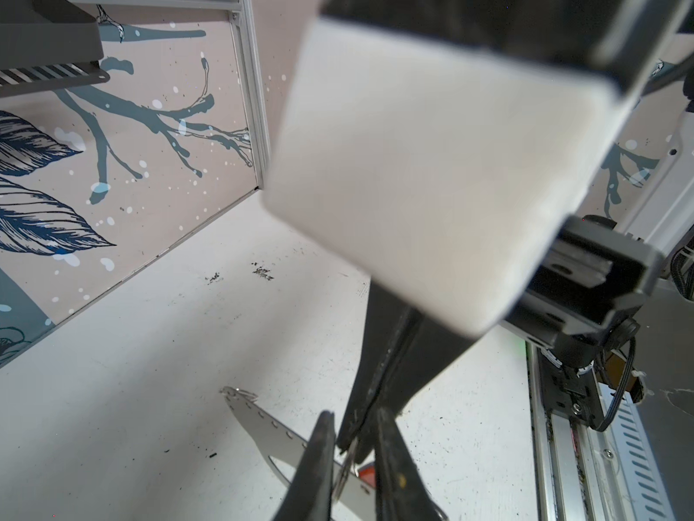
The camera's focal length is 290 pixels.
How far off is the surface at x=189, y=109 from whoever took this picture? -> From where the picture was taken, the surface at x=189, y=109 is about 644 millimetres away.
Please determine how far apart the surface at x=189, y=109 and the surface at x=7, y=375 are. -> Going straight from the surface at x=189, y=109 to the surface at x=7, y=375 covers 527 millimetres.
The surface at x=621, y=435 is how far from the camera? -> In camera coordinates, the surface at x=621, y=435 has a depth of 375 millimetres.
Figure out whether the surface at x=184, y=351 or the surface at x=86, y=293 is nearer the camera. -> Comparing the surface at x=86, y=293 and the surface at x=184, y=351, the smaller distance from the camera belongs to the surface at x=184, y=351.
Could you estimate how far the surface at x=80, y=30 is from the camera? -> The depth of the surface at x=80, y=30 is 324 millimetres.
